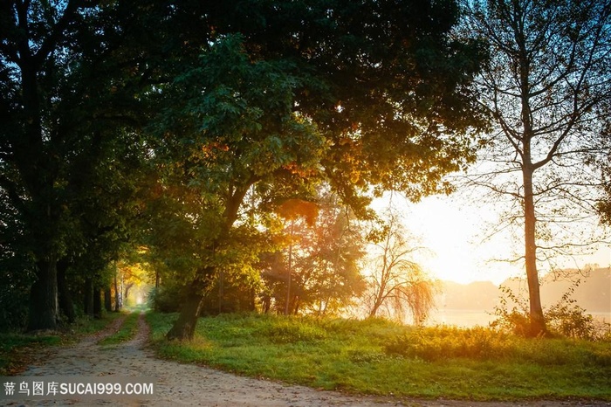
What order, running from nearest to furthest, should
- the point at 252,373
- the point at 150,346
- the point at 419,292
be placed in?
1. the point at 252,373
2. the point at 150,346
3. the point at 419,292

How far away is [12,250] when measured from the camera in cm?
1681

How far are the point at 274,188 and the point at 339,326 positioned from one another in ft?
28.8

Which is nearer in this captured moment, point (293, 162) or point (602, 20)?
point (293, 162)

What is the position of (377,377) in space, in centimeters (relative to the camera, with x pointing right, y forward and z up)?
(169, 1014, -408)

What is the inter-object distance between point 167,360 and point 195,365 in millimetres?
1309

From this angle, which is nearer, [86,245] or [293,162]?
[293,162]

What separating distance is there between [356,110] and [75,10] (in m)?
11.8

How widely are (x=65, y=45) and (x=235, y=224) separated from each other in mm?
9543

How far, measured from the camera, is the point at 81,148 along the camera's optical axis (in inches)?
742

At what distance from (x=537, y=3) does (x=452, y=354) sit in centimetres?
1342

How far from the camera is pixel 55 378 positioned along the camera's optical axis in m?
9.27

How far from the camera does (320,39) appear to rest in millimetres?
11914

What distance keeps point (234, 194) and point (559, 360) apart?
10971 millimetres

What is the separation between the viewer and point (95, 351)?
1430cm

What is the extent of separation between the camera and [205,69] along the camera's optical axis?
955 centimetres

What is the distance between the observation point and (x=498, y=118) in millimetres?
16844

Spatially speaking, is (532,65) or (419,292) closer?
(532,65)

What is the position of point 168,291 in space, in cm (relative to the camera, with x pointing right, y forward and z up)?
(-1229, 3894, -789)

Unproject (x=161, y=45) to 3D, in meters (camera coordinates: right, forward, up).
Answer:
(-4.17, 12.57, 4.58)

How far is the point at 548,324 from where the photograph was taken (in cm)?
1653

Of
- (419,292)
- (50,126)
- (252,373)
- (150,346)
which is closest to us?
(252,373)

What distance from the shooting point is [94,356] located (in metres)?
13.0
